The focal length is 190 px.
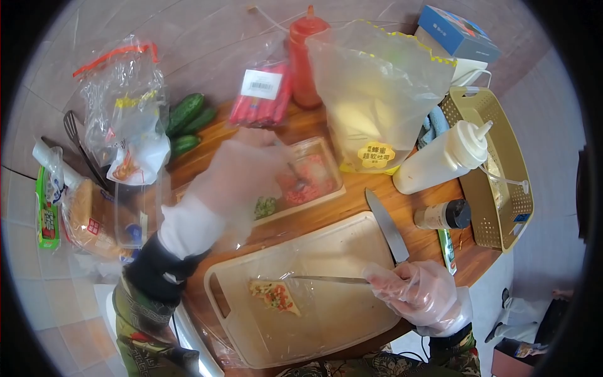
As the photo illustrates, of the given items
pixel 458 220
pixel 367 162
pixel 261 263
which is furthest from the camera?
pixel 261 263

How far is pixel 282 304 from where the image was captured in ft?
0.89

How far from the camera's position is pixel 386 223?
307mm

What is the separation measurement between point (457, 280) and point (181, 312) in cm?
56.8

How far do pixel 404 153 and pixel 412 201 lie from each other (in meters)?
0.11

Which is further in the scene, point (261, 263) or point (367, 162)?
point (261, 263)

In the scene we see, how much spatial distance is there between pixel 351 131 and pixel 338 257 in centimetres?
19.8

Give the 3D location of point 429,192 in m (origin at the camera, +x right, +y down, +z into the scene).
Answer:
(0.262, -0.003, 0.315)

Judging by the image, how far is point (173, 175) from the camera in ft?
1.09

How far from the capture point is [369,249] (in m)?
0.30

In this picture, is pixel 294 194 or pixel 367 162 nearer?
pixel 367 162

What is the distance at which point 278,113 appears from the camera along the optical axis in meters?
0.32

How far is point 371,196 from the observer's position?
1.041 feet

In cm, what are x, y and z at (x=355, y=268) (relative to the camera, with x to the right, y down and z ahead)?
(9.7, 12.3, 29.4)

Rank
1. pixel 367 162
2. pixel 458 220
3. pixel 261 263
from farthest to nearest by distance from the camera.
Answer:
pixel 261 263 → pixel 367 162 → pixel 458 220

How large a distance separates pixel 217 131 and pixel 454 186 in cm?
50.9

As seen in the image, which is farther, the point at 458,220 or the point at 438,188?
the point at 438,188

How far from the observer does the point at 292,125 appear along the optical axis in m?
0.36

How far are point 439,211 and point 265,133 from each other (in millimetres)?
269

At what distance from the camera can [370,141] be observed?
25.2 centimetres

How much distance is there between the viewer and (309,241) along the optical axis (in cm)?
30.6

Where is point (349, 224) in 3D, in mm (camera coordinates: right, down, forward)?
(88, 50, 310)

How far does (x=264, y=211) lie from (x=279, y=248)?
2.60 inches
